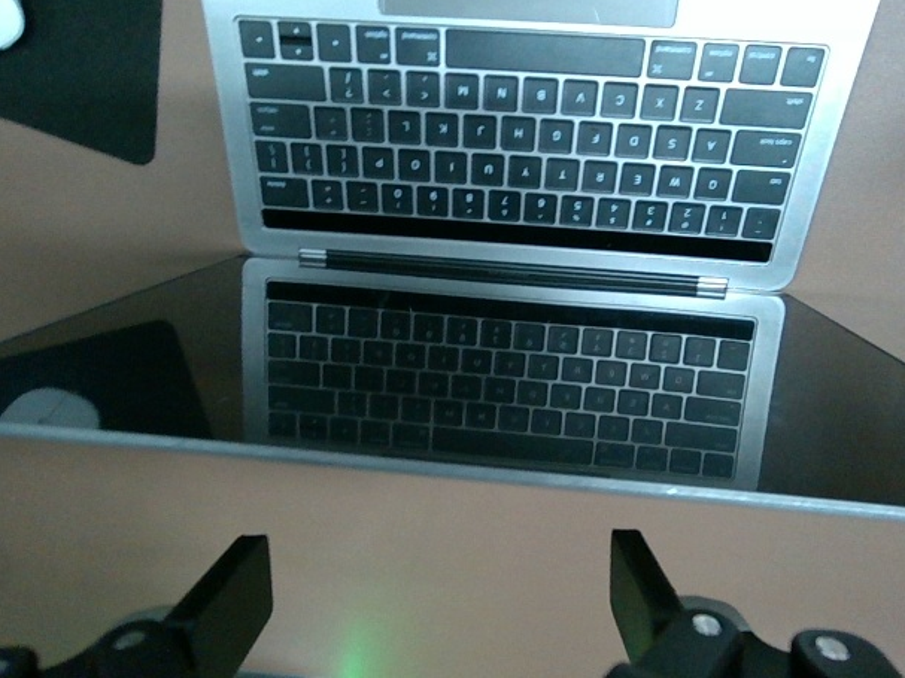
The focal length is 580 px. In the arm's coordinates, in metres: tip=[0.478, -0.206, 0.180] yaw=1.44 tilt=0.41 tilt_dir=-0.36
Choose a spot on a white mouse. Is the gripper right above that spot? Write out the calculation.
White mouse: pixel (46, 406)
Going straight down, the gripper lands at: (485, 321)
Error right in the image ≈ -0.138 m
Error up in the image ≈ 0.021 m (measured parallel to the ground, though from here the point appears below the landing spot)
Image right, in the arm's axes = (cos(yaw), sin(yaw)) = (cos(1.44), sin(1.44)) = (0.130, 0.991)
Image up, in the arm's axes = (-sin(yaw), cos(yaw)) = (-0.991, 0.130)
Move = error right · image right + error up · image up = -0.138 · (0.130, 0.991) + 0.021 · (-0.991, 0.130) = (-0.039, -0.134) m
Goal = tip + move = (0.478, -0.206) + (-0.039, -0.134) = (0.439, -0.340) m
Distance to move = √((-0.039)² + (-0.134)²) = 0.140 m
Lined up (within 0.02 m)? 0.140 ≥ 0.02, so no
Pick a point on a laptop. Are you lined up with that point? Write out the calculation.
Laptop: pixel (527, 182)
Going straight down, the gripper lands at: (485, 321)
Error right in the image ≈ 0.019 m
Error up in the image ≈ 0.058 m
Image right, in the arm's axes = (cos(yaw), sin(yaw)) = (cos(1.44), sin(1.44)) = (0.130, 0.991)
Image up, in the arm's axes = (-sin(yaw), cos(yaw)) = (-0.991, 0.130)
Move = error right · image right + error up · image up = 0.019 · (0.130, 0.991) + 0.058 · (-0.991, 0.130) = (-0.055, 0.026) m
Goal = tip + move = (0.478, -0.206) + (-0.055, 0.026) = (0.423, -0.180) m
Distance to move = √((-0.055)² + 0.026²) = 0.061 m
Lined up (within 0.02 m)? 0.061 ≥ 0.02, so no
